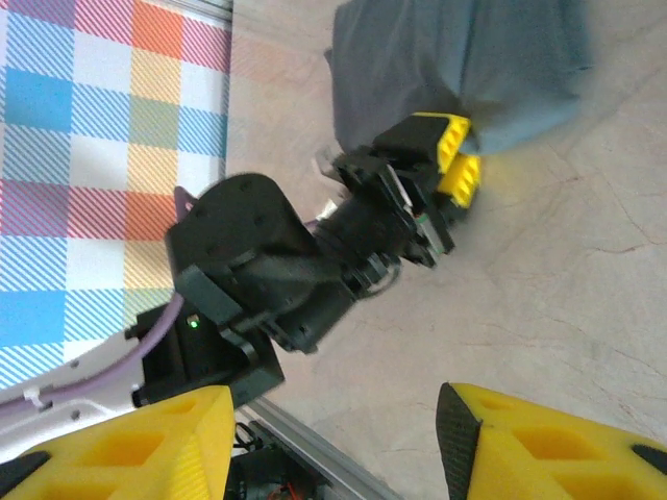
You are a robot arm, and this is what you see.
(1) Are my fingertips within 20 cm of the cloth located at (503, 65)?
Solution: No
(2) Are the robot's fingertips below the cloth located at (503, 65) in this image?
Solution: Yes
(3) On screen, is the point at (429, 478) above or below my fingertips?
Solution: Below
